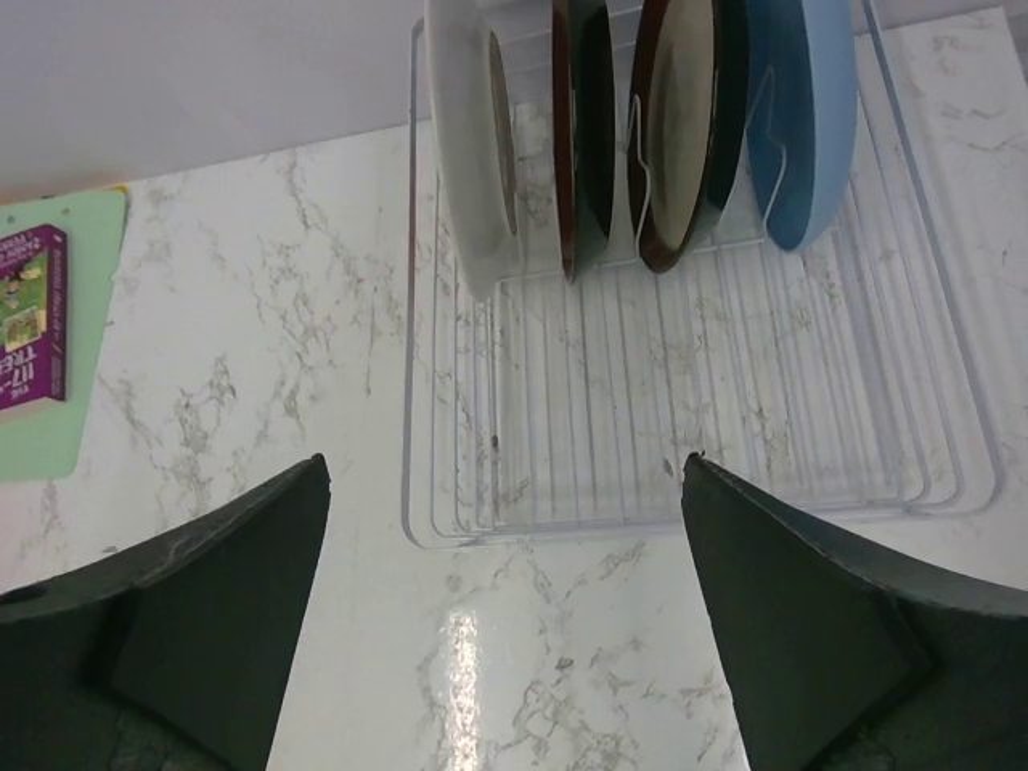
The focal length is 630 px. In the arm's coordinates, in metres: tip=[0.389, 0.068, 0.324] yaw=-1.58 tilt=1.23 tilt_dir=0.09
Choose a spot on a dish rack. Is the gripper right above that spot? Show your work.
Dish rack: at (815, 368)
Where the gripper would land: (628, 567)
Gap right in the picture ≈ 0.139 m
Gap up in the picture ≈ 0.128 m
Picture right, in the arm's axes = (cos(yaw), sin(yaw)) = (cos(-1.58), sin(-1.58)) = (-0.009, -1.000)
Picture up, in the arm's axes = (-sin(yaw), cos(yaw)) = (1.000, -0.009)
Move = gap right × picture right + gap up × picture up = 0.139 × (-0.009, -1.000) + 0.128 × (1.000, -0.009) = (0.127, -0.140) m
Target = tip + move = (0.389, 0.068) + (0.127, -0.140) = (0.516, -0.072) m
Length of the move = √(0.127² + (-0.140)²) = 0.189 m
Lined up (within 0.02 m)? 0.189 ≥ 0.02, so no
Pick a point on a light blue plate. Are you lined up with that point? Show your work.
Light blue plate: at (800, 39)
Where the gripper would land: (628, 567)
Gap right in the picture ≈ 0.119 m
Gap up in the picture ≈ 0.231 m
Picture right, in the arm's axes = (cos(yaw), sin(yaw)) = (cos(-1.58), sin(-1.58)) = (-0.009, -1.000)
Picture up, in the arm's axes = (-sin(yaw), cos(yaw)) = (1.000, -0.009)
Move = gap right × picture right + gap up × picture up = 0.119 × (-0.009, -1.000) + 0.231 × (1.000, -0.009) = (0.230, -0.121) m
Target = tip + move = (0.389, 0.068) + (0.230, -0.121) = (0.619, -0.053) m
Length of the move = √(0.230² + (-0.121)²) = 0.260 m
Lined up (within 0.02 m)? 0.260 ≥ 0.02, so no
